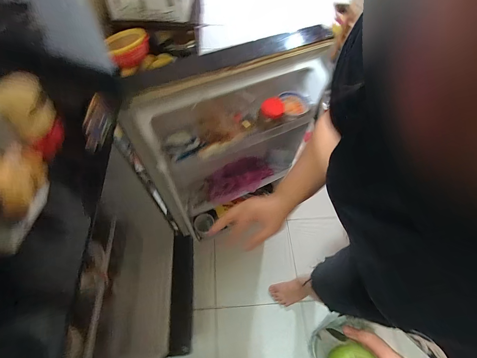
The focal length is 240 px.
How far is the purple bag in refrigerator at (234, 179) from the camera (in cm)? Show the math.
Opposite edges: (206, 194), (273, 169)
Physical size: about 23.4 cm
Size in pixels = sqrt((273 - 206)^2 + (194 - 169)^2) = 72 px
Distance = focal length * physical size / size in pixels = 240 * 23.4 / 72 = 78.0 cm
